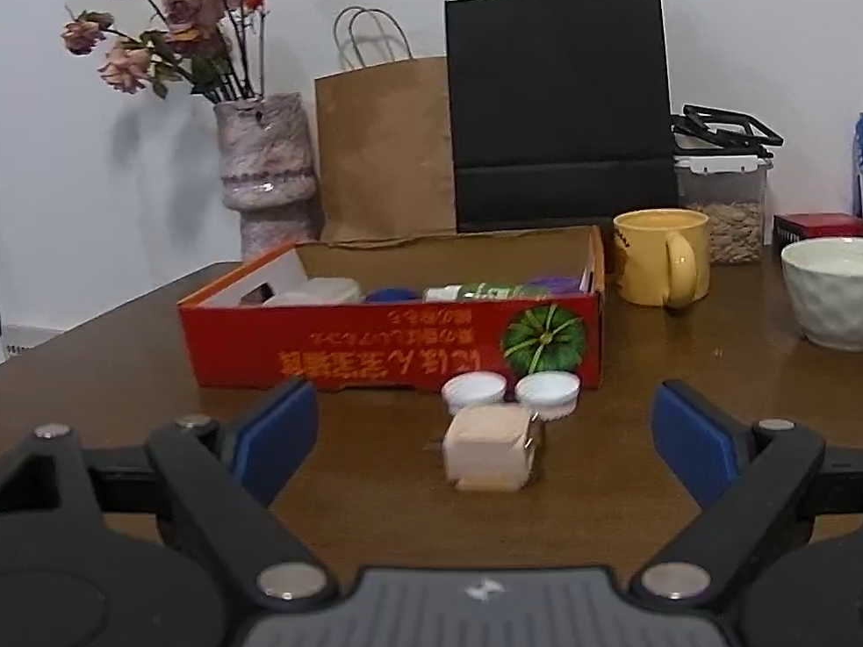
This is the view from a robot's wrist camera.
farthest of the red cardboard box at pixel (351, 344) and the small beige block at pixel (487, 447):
The red cardboard box.
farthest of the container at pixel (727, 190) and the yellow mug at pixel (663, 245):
The container.
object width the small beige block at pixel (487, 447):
5.0 centimeters.
